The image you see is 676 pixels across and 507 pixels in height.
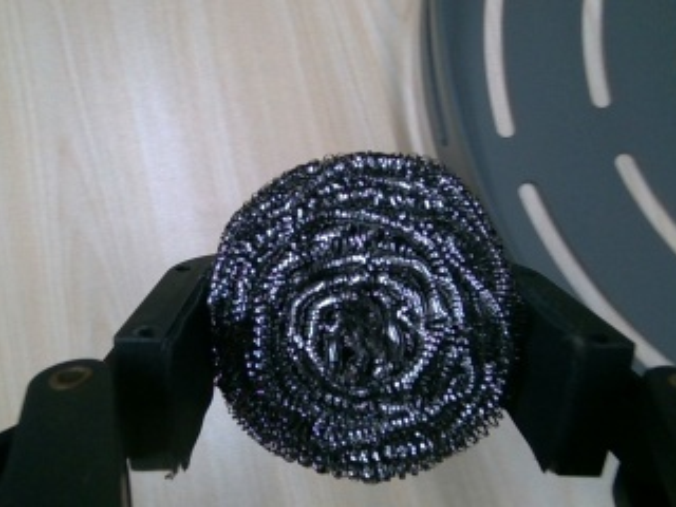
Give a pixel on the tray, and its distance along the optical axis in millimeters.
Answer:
[617,159], 197 millimeters

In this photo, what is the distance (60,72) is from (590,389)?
24.1cm

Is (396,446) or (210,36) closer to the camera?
(396,446)

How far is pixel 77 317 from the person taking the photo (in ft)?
0.66

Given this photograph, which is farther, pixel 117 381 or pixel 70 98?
pixel 70 98

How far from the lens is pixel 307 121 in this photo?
0.20 metres

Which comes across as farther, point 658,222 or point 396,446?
point 658,222

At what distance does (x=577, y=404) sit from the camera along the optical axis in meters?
0.07

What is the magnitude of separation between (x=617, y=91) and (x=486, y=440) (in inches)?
6.09

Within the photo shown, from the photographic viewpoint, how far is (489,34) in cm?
20.1

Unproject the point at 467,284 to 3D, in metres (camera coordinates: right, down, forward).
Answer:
(0.019, 0.005, 0.070)

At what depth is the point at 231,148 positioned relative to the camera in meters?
0.20

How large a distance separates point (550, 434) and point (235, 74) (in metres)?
0.19

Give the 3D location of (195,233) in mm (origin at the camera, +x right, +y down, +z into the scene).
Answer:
(-64, -9, 202)

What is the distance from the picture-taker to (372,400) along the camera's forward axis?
7.2 centimetres

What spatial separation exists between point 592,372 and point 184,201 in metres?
0.17

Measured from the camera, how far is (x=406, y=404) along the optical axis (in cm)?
7.3

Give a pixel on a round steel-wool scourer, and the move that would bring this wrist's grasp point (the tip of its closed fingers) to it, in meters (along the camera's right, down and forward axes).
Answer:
(362, 317), offset (0.003, 0.003, -0.045)

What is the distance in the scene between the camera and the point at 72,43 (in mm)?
207
